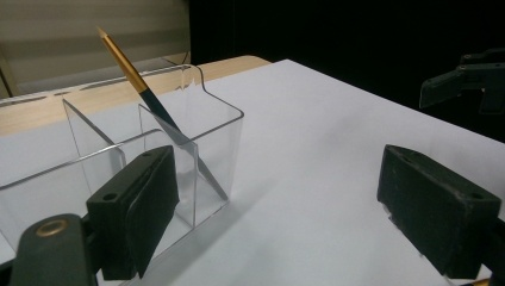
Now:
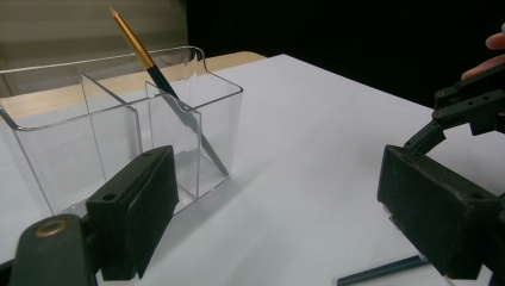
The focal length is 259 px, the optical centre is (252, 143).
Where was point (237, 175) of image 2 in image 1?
[237, 198]
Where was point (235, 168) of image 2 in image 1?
[235, 191]
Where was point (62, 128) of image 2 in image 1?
[35, 181]
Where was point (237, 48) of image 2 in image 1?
[240, 51]
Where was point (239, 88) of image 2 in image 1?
[240, 113]
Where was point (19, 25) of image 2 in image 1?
[20, 25]
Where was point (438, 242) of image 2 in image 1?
on the gripper
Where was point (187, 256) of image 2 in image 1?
out of view
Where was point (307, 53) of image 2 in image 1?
[311, 54]
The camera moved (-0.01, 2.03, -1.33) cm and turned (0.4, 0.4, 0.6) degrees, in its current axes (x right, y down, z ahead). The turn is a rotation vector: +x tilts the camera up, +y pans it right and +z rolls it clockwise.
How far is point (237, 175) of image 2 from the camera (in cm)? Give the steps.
Match in image 1: (237, 198)
Lens distortion: small
Corrected for the turn = (237, 198) rotated by (-0.4, -0.4, -0.6) degrees = (236, 200)
Disparity in y = 200 - 175 = 25 px
Pixels from centre = 200 - 143 = 57 px
Depth = (focal length × move down - pixels from centre × move ahead) / disparity = (259 × 2.03 - 57 × (-1.33)) / 25 = (525.77 - (-75.81)) / 25 = 601.58 / 25 = 24.1 cm
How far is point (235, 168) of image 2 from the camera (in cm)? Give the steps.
Match in image 1: (235, 191)
Lens distortion: small
Corrected for the turn = (235, 191) rotated by (-0.4, -0.4, -0.6) degrees = (234, 193)
Disparity in y = 193 - 168 = 25 px
Pixels from centre = 193 - 143 = 50 px
Depth = (focal length × move down - pixels from centre × move ahead) / disparity = (259 × 2.03 - 50 × (-1.33)) / 25 = (525.77 - (-66.5)) / 25 = 592.27 / 25 = 23.7 cm
